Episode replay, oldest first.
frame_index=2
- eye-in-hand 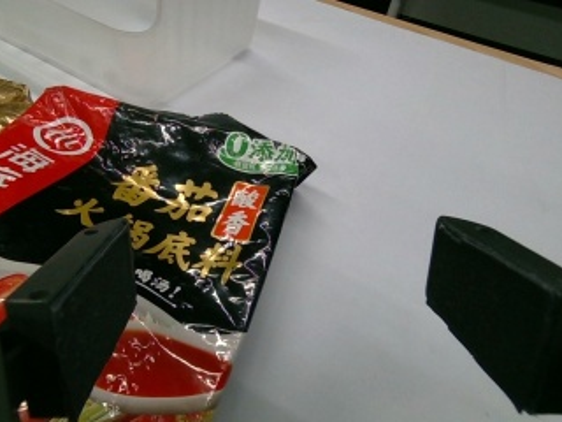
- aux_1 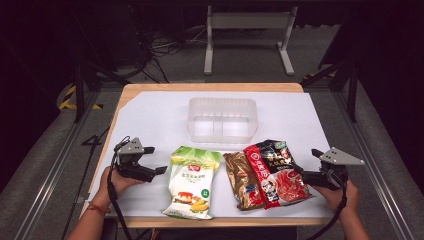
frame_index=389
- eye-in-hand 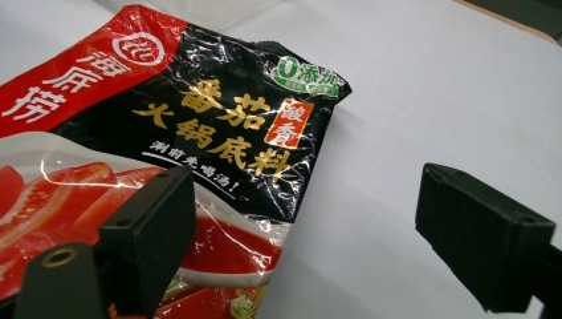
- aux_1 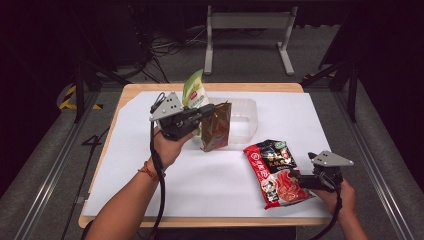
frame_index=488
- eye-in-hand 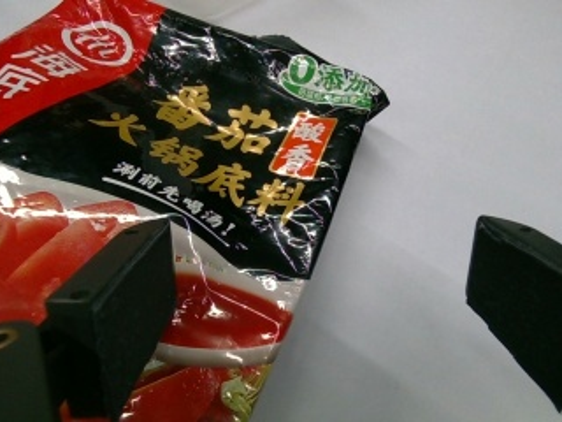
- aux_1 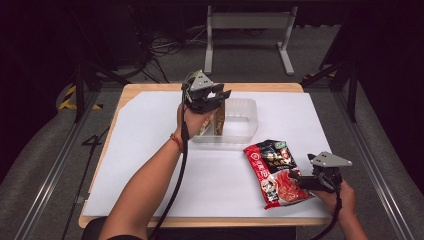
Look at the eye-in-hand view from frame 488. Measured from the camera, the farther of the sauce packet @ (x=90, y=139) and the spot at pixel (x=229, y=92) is the spot at pixel (x=229, y=92).
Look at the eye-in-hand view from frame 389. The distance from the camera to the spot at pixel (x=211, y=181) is 11.8 cm.
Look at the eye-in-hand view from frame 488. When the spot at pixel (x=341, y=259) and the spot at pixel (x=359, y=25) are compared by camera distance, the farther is the spot at pixel (x=359, y=25).
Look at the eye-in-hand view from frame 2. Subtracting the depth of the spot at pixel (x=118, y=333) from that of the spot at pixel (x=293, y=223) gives 11.7 cm.
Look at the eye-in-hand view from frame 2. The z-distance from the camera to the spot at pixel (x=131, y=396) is 10.6 cm.
